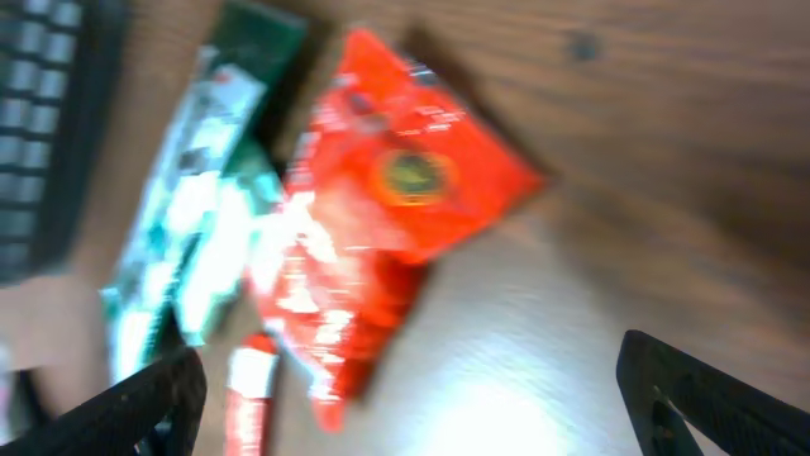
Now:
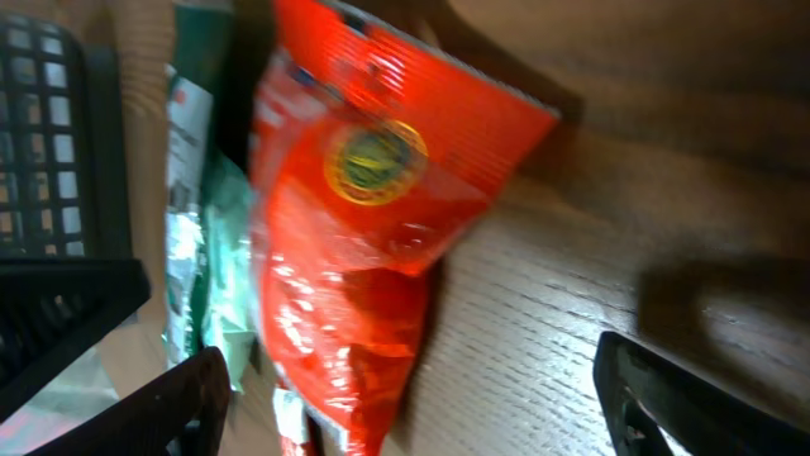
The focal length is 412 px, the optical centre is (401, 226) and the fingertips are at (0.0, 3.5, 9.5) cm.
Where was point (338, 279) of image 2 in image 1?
[364, 254]
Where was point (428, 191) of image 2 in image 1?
[450, 206]
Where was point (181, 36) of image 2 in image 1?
[227, 26]
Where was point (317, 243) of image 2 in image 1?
[355, 224]
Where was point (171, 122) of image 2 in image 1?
[209, 96]
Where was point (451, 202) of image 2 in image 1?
[464, 217]
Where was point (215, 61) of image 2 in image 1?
[278, 64]
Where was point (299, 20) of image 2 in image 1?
[372, 62]
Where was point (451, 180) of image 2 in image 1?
[468, 203]
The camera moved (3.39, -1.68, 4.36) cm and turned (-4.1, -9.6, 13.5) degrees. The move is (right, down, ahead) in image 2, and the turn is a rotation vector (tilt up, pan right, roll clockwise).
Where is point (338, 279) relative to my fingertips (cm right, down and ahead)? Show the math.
In image 1: (364, 254)
Lens distortion: small
With the camera's turn undone = (364, 254) rotated by (4.1, 9.6, -13.5) degrees = (437, 224)
Parallax in x = 437 − 338 = 99 px
Pixels from centre = 437 − 401 = 36 px
Depth = (focal length × move right − pixels from centre × move ahead) ÷ parallax = (412 × 3.39 − 36 × 4.36) ÷ 99 = (1396.68 − 156.96) ÷ 99 = 1239.72 ÷ 99 = 12.5 cm
Right of the camera = (x − centre x) × depth ÷ focal length = (338 − 401) × 12.5 ÷ 412 = -1.9 cm
Down from the camera = (y − centre y) × depth ÷ focal length = (279 − 226) × 12.5 ÷ 412 = 1.6 cm
From the fingertips = (right, down, depth) − fingertips = (-1.9, 1.6, 12.5) − (0.0, 3.5, 9.5) = (-1.9, -1.9, 3.0) cm
Between the fingers? no
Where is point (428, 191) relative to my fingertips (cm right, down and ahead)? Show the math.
In image 1: (450, 206)
Lens distortion: small
With the camera's turn undone = (450, 206) rotated by (4.1, 9.6, -13.5) degrees = (512, 156)
Parallax in x = 512 − 428 = 84 px
Pixels from centre = 512 − 401 = 111 px
Depth = (focal length × move right − pixels from centre × move ahead) ÷ parallax = (412 × 3.39 − 111 × 4.36) ÷ 84 = (1396.68 − 483.96) ÷ 84 = 912.72 ÷ 84 = 10.9 cm
Right of the camera = (x − centre x) × depth ÷ focal length = (428 − 401) × 10.9 ÷ 412 = 0.7 cm
Down from the camera = (y − centre y) × depth ÷ focal length = (191 − 226) × 10.9 ÷ 412 = -0.9 cm
From the fingertips = (right, down, depth) − fingertips = (0.7, -0.9, 10.9) − (0.0, 3.5, 9.5) = (0.7, -4.4, 1.4) cm
Between the fingers? no
